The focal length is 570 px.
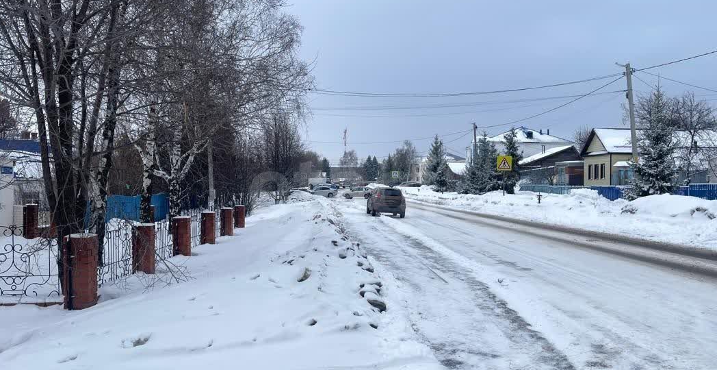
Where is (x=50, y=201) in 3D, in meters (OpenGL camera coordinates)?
(-4.26, -0.22, -7.73)

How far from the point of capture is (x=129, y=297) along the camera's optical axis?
308 inches

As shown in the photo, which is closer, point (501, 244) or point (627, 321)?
point (627, 321)

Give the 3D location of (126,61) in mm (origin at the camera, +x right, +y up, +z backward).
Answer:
(-3149, 1673, -7556)

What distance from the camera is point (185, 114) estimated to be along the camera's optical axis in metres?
8.15

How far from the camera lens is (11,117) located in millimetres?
8142

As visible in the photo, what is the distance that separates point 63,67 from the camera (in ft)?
23.6

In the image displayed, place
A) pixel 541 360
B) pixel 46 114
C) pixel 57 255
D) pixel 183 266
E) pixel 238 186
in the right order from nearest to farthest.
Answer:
pixel 541 360 → pixel 46 114 → pixel 57 255 → pixel 183 266 → pixel 238 186

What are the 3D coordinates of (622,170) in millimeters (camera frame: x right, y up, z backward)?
(20548, 1153, -44473)

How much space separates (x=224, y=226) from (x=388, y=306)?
1096 cm

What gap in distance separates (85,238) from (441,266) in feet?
21.6

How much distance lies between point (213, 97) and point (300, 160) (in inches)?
2037

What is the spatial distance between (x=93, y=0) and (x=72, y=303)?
4.10 meters

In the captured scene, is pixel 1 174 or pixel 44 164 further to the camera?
pixel 1 174

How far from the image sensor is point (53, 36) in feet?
22.3

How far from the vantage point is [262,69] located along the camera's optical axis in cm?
883

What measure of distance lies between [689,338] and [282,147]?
39045 millimetres

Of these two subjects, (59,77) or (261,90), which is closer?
(59,77)

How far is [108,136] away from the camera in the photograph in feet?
30.5

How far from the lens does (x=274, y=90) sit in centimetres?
977

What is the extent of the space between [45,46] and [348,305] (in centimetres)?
491

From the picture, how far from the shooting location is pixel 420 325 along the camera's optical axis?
679cm

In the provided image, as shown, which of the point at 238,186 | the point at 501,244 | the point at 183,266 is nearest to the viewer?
the point at 183,266
